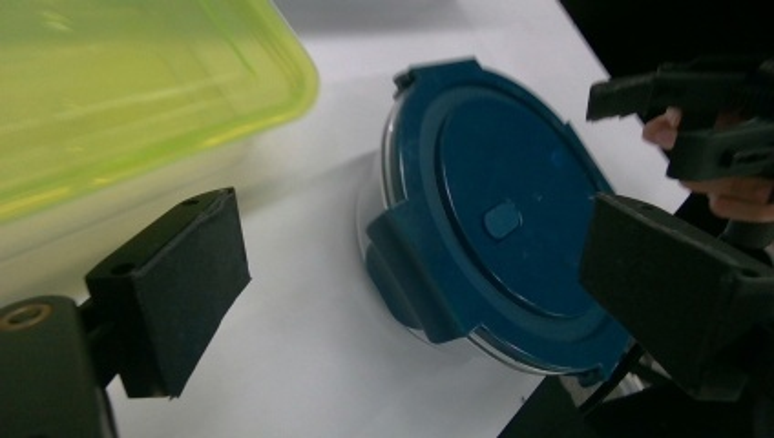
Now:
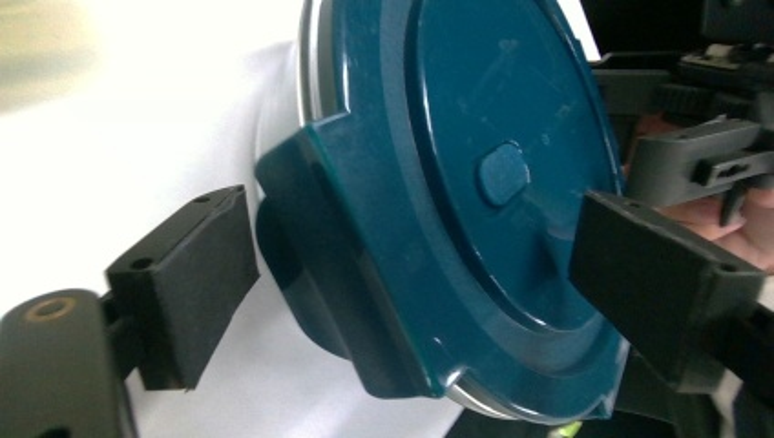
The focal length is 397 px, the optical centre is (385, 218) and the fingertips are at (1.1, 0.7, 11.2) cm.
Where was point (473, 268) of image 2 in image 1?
[484, 273]
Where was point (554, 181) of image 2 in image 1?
[543, 222]
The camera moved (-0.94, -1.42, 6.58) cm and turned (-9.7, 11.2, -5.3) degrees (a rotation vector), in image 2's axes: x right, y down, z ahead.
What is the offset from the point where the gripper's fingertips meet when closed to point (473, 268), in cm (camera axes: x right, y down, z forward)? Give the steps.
Same point in image 1: (484, 273)
Lens distortion: small
Corrected for the turn = (484, 273) rotated by (9.7, -11.2, 5.3) degrees = (402, 210)
Shift in x = 402 - 473 = -71 px
Pixels from centre = 402 - 385 = 17 px
Depth = (focal length × move right - pixels from centre × move ahead) / shift = (397 × (-0.94) - 17 × 6.58) / (-71) = (-373.18 - 111.86) / (-71) = -485.04 / (-71) = 6.8 cm
Right of the camera = (x - centre x) × depth / focal length = (473 - 385) × 6.8 / 397 = 1.5 cm
Down from the camera = (y - centre y) × depth / focal length = (268 - 218) × 6.8 / 397 = 0.9 cm
From the fingertips = (right, down, depth) - fingertips = (1.5, 0.9, 6.8) - (1.1, 0.7, 11.2) = (0.4, 0.2, -4.4) cm
Between the fingers? maybe
